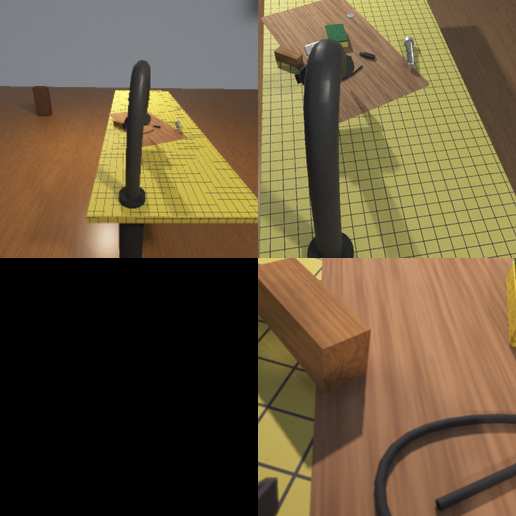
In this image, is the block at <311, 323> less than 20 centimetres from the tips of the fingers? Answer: yes
